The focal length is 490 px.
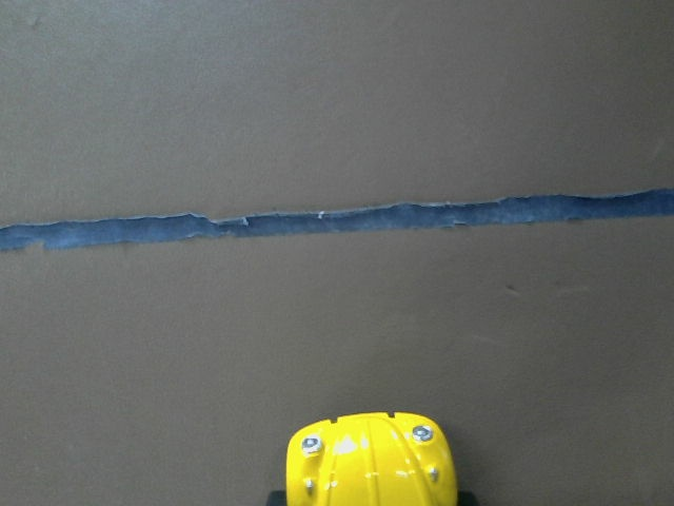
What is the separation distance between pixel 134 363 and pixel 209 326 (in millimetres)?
27

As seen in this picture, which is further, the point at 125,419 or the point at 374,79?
the point at 374,79

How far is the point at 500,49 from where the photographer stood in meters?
0.184

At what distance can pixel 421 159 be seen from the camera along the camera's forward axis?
6.90 inches

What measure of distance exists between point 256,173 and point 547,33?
123 mm

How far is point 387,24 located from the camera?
184mm

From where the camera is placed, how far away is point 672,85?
0.605 ft

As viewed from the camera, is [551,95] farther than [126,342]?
Yes

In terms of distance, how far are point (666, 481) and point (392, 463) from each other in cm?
10.2

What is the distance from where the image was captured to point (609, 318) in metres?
0.168

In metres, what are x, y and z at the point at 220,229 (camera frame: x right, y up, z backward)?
(-0.040, 0.009, -0.168)

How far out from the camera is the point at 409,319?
0.544 feet

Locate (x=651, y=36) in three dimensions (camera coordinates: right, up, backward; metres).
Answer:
(0.121, 0.084, -0.188)

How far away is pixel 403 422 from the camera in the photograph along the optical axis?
0.139m

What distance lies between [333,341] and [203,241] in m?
0.055

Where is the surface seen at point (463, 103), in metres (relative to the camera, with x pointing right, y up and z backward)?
(0.047, 0.056, -0.180)

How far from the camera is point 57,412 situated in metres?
0.156

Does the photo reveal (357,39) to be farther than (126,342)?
Yes

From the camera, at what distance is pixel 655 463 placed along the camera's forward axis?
6.34 inches

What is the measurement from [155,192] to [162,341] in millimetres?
51

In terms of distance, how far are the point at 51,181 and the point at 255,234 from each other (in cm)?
7.3
